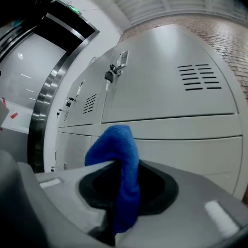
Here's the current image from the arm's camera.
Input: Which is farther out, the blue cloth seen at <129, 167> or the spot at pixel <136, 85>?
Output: The spot at pixel <136, 85>.
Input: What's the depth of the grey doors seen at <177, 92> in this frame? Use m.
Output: 0.092 metres.
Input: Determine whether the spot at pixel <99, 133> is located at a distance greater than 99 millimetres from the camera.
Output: Yes.
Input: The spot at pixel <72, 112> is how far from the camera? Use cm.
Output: 32.5 centimetres.
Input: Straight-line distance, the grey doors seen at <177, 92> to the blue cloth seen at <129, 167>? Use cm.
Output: 13.0 centimetres.
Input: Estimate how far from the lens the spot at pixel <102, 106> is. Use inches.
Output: 7.4 inches.
